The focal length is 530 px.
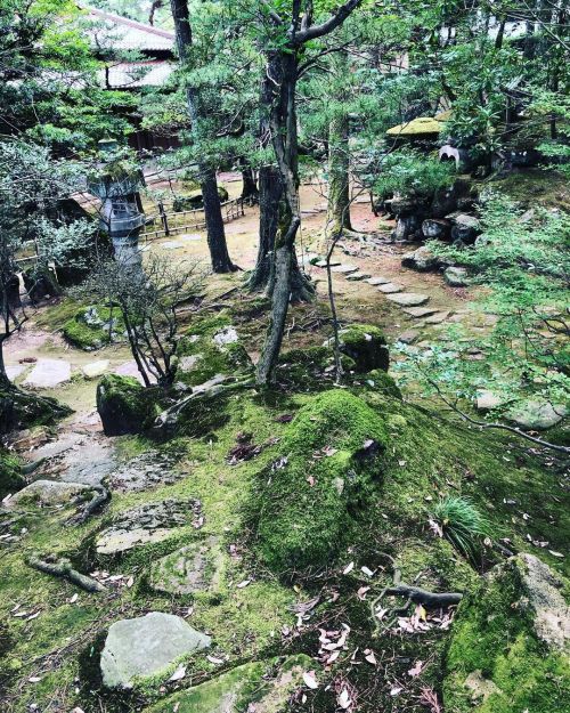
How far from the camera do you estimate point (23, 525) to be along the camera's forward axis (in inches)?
181

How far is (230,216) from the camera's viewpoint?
68.0ft

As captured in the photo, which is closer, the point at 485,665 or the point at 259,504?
the point at 485,665

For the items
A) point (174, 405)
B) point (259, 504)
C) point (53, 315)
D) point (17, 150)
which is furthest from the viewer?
point (53, 315)

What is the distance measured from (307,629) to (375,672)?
1.45 feet

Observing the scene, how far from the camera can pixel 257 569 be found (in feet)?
10.7

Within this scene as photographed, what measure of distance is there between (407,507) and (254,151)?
22.0 feet

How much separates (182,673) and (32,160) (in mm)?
7135

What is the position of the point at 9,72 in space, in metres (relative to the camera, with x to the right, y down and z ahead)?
(-5.62, -5.79, 10.73)

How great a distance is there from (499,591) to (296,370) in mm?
4151

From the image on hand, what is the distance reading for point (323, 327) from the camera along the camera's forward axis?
10008 millimetres

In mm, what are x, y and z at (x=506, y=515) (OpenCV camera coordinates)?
(1793, 1281, 4250)

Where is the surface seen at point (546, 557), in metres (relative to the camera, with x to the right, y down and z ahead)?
(1.91, 1.47, 3.84)

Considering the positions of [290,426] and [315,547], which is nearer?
[315,547]

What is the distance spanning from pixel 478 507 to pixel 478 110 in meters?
6.06

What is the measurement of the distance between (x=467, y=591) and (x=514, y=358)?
2.83 m

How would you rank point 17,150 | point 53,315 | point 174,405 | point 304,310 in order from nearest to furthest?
1. point 174,405
2. point 17,150
3. point 304,310
4. point 53,315

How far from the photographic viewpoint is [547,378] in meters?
3.96

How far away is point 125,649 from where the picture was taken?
108 inches

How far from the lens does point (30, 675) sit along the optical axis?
2.79m

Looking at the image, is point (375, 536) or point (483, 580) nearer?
point (483, 580)

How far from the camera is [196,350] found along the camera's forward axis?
7246 millimetres

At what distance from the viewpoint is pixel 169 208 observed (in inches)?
895
